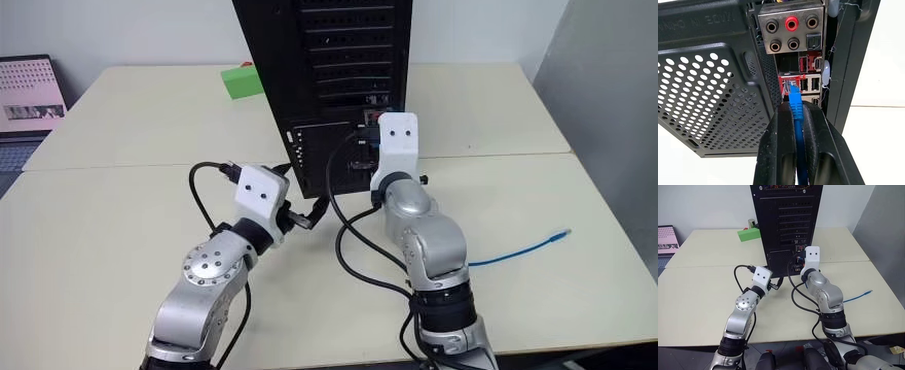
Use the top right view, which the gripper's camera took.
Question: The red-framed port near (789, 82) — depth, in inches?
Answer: Depth: 4.6 inches.

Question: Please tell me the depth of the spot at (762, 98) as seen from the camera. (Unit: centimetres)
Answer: Close to 12.5 centimetres.

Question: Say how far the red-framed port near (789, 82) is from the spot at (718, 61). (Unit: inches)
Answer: Just about 2.1 inches.

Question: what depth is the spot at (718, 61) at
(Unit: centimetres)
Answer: It's about 9.9 centimetres away.

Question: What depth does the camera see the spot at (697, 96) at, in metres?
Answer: It's about 0.124 metres away.

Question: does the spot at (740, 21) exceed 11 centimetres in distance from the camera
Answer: No

